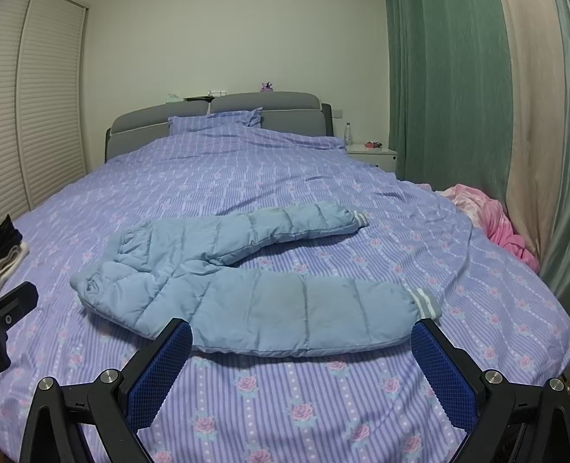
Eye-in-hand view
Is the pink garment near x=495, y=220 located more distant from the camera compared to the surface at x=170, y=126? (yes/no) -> No
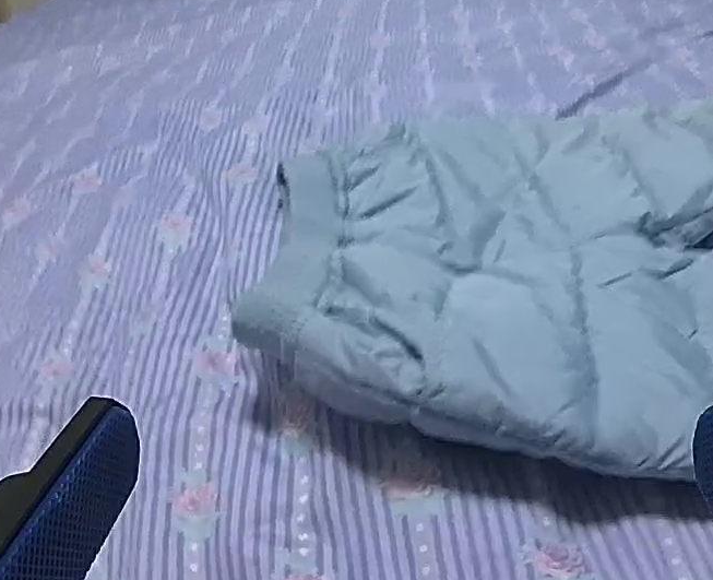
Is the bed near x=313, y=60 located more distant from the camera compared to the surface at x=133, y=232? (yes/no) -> Yes
